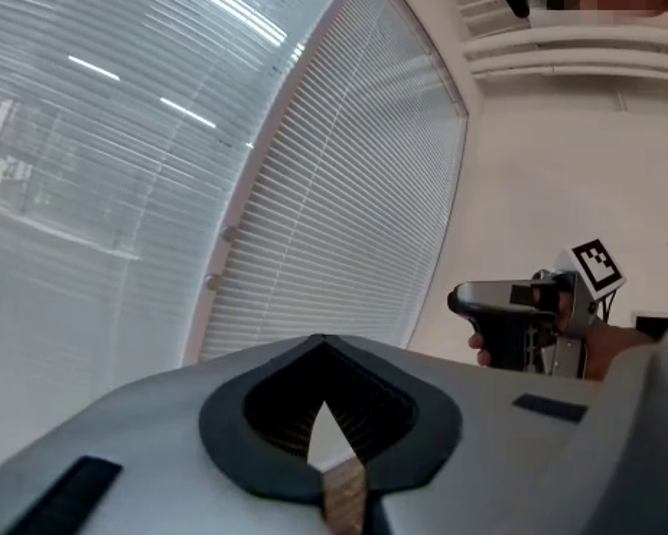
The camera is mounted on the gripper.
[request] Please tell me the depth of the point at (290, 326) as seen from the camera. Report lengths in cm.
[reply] 62.9 centimetres.
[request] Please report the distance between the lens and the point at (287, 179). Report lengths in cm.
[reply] 49.6 centimetres.
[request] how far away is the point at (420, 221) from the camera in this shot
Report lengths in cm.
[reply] 97.1 centimetres.
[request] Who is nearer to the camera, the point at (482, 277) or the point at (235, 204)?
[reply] The point at (235, 204).
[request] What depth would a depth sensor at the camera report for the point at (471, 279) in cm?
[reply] 131.4 centimetres.
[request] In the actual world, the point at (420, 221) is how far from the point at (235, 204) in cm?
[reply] 83.6 centimetres.
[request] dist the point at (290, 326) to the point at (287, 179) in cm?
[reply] 41.2 centimetres.
